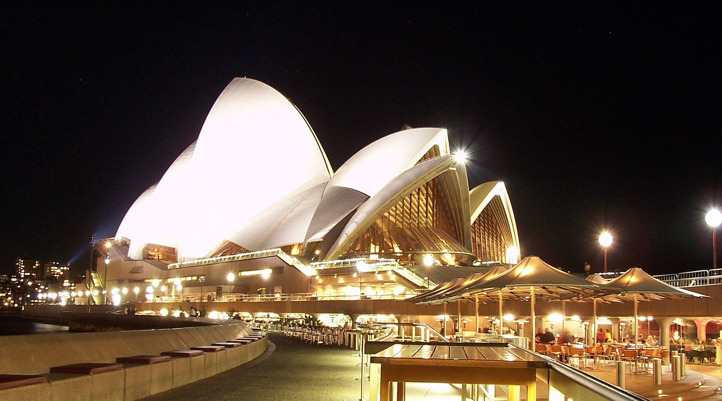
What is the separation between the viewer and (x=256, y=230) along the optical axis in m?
50.6

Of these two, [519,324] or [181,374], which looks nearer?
[181,374]

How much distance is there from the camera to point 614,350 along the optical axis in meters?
16.5

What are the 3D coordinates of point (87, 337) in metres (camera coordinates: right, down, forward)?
(-3.35, 1.68, 7.47)

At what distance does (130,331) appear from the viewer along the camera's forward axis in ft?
28.9

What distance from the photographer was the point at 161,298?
53.4 m

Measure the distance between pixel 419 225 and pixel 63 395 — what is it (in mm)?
44476

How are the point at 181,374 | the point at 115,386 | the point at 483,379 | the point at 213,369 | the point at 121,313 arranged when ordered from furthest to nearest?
the point at 121,313 → the point at 213,369 → the point at 181,374 → the point at 115,386 → the point at 483,379

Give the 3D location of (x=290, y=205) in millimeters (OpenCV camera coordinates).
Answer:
(-5913, 407, 50959)

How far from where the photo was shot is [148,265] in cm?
6345

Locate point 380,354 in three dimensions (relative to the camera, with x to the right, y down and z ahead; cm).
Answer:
(14, 111, 436)

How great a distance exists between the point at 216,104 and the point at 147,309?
18.4 metres

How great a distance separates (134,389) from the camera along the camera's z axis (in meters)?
7.20

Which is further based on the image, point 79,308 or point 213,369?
point 79,308

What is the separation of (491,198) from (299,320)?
31138 mm

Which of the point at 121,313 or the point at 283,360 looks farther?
the point at 121,313

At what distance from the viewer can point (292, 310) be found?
37.1 meters

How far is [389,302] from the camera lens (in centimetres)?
3098

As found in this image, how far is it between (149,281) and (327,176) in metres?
24.6

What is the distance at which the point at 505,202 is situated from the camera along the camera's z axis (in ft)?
194

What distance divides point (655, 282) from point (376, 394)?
10.2 m

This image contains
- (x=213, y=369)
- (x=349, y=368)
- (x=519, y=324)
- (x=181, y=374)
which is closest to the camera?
(x=181, y=374)

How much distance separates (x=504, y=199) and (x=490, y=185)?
2716 mm
